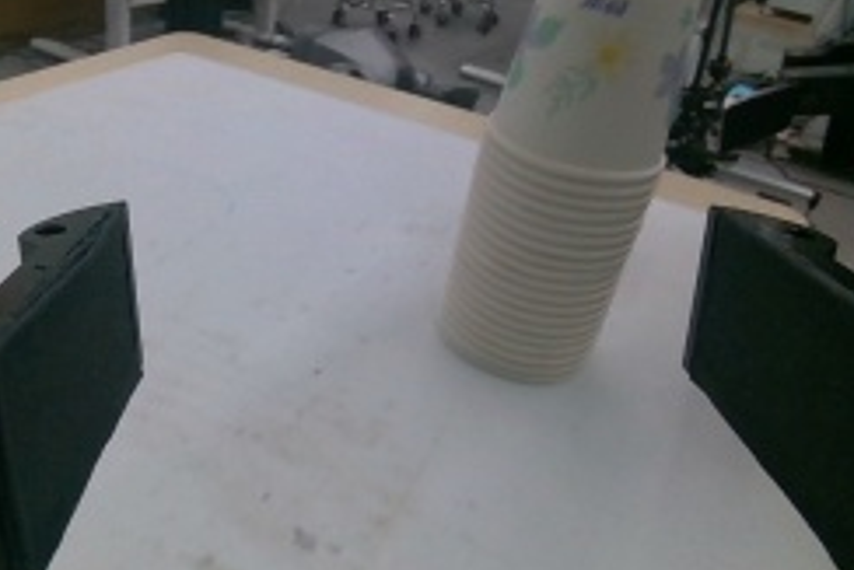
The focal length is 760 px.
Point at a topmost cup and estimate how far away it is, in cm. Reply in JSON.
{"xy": [596, 75], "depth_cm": 26.5}
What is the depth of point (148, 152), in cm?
47.4
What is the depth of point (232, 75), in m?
0.626
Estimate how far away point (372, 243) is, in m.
0.413
